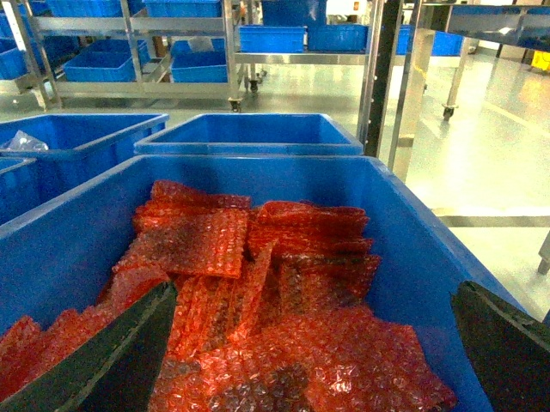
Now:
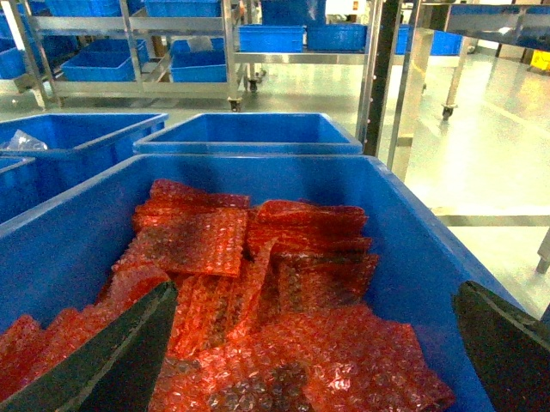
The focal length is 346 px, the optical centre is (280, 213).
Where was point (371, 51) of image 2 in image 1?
[372, 52]
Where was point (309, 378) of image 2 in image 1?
[310, 380]
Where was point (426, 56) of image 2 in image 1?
[427, 56]
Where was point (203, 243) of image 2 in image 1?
[203, 244]
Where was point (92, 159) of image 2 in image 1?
[93, 159]
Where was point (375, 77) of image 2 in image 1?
[375, 78]
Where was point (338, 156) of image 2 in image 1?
[339, 157]
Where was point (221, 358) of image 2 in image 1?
[221, 360]
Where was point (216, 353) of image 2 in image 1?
[216, 354]
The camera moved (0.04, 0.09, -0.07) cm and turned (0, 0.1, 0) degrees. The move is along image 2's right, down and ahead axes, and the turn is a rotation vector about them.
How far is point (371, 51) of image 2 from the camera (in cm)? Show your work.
Same point in image 1: (372, 52)
Lens distortion: small
With the camera's turn undone = (372, 52) rotated by (0, -0.1, 0) degrees = (371, 52)
Disparity in y = 52 - 51 = 1 px, too small to triangulate
Depth by eye ≈ 70.7 cm
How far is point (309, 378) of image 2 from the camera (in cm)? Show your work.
Same point in image 1: (310, 380)
Lens distortion: small
With the camera's turn undone = (310, 380) rotated by (0, -0.1, 0) degrees = (309, 380)
Disparity in y = 380 - 378 = 2 px, too small to triangulate
Depth by eye ≈ 22.1 cm
